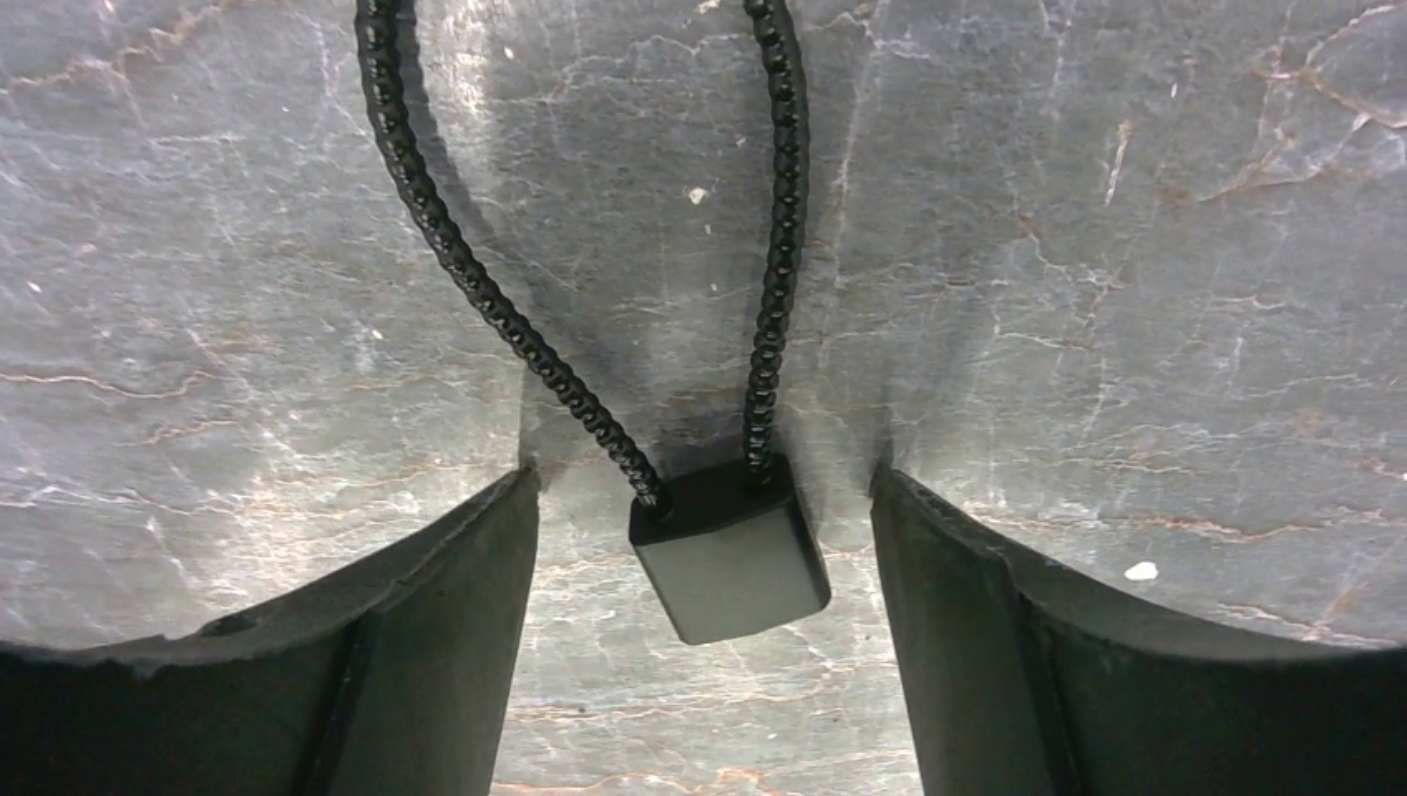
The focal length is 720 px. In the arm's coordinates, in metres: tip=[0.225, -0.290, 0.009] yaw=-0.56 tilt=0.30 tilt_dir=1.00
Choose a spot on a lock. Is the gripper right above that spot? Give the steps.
Lock: at (730, 554)
Going straight down, the gripper lands at: (705, 489)
Offset right in the image: about 0.005 m
Offset up in the image: about -0.002 m
Image right, in the arm's axes = (cos(yaw), sin(yaw)) = (cos(-0.56), sin(-0.56)) = (0.847, -0.531)
Image up, in the arm's axes = (-sin(yaw), cos(yaw)) = (0.531, 0.847)
Move = offset right * image right + offset up * image up = 0.005 * (0.847, -0.531) + (-0.002) * (0.531, 0.847) = (0.003, -0.004) m
Target = tip + move = (0.225, -0.290) + (0.003, -0.004) = (0.228, -0.294) m
Length of the move = sqrt(0.003^2 + (-0.004)^2) = 0.005 m
Lined up (within 0.02 m)? 0.005 < 0.02, so yes
